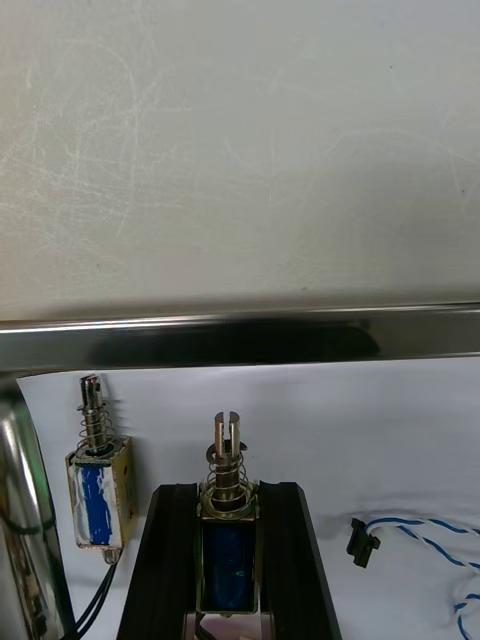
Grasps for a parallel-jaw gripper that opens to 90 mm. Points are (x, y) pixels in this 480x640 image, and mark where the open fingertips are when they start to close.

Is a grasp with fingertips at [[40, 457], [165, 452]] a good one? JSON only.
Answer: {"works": true}

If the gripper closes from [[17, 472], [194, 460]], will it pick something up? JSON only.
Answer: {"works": true}

